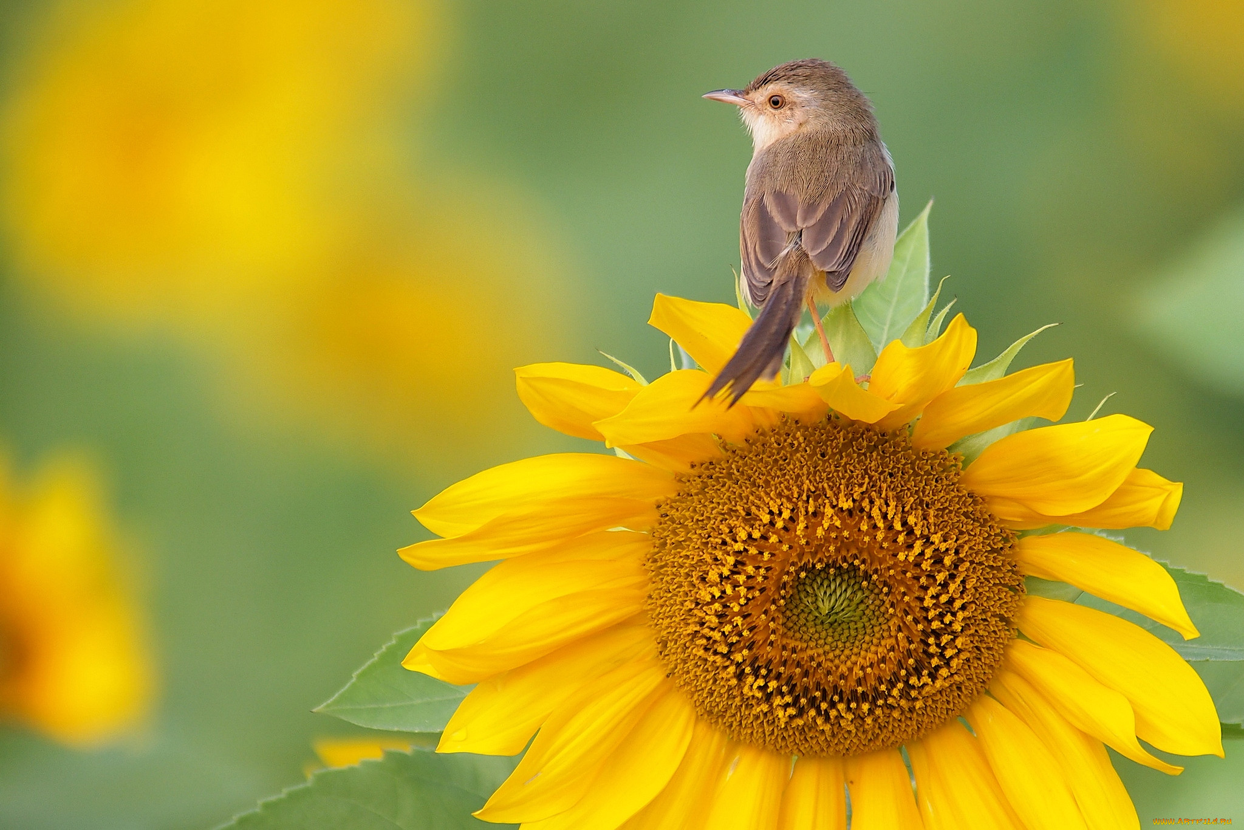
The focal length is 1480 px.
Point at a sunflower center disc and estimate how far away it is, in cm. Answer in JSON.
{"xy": [831, 587], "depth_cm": 27.1}
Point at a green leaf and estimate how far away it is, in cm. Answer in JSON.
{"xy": [396, 692], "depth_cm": 27.1}
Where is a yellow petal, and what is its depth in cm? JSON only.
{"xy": [540, 508], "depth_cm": 26.1}
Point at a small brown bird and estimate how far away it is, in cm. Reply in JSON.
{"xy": [806, 208], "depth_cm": 30.6}
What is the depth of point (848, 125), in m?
0.335
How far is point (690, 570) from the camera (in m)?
0.274
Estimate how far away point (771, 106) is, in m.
0.341
